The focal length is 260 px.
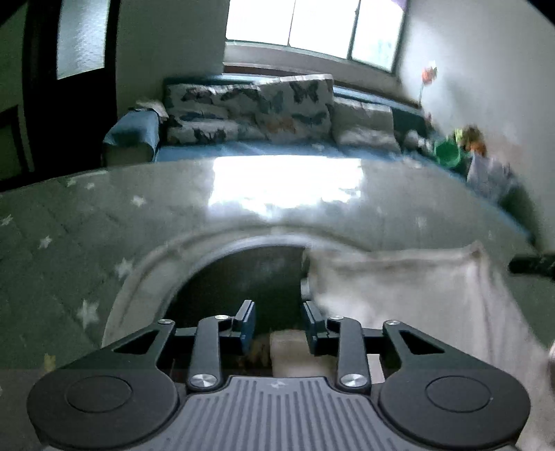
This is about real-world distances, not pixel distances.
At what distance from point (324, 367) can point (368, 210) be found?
24.5 centimetres

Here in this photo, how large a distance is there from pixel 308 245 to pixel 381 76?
283.5 centimetres

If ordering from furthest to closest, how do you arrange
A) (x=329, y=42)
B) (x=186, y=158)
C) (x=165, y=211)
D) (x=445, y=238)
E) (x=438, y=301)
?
(x=329, y=42), (x=186, y=158), (x=445, y=238), (x=165, y=211), (x=438, y=301)

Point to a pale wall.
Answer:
[485, 69]

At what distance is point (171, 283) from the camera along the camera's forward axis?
206 mm

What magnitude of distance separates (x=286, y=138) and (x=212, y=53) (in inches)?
31.27

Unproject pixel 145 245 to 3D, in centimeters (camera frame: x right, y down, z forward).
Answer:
(-13.5, 0.3, 23.4)

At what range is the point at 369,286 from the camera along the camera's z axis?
0.785 ft

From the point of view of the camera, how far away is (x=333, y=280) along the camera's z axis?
238mm

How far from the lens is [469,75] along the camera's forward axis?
54.68 inches

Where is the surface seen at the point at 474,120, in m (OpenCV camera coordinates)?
(1.654, -1.040, 1.514)

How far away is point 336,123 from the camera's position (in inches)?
64.93

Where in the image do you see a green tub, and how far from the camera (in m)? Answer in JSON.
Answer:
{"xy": [447, 153], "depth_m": 1.657}

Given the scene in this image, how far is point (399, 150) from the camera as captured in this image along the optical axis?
5.614ft

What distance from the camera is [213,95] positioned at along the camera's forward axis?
1.32m

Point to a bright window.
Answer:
(311, 31)

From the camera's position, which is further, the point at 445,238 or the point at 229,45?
the point at 229,45

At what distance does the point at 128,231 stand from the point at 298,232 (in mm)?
191

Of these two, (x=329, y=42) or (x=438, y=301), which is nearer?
(x=438, y=301)

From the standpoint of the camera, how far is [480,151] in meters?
1.50
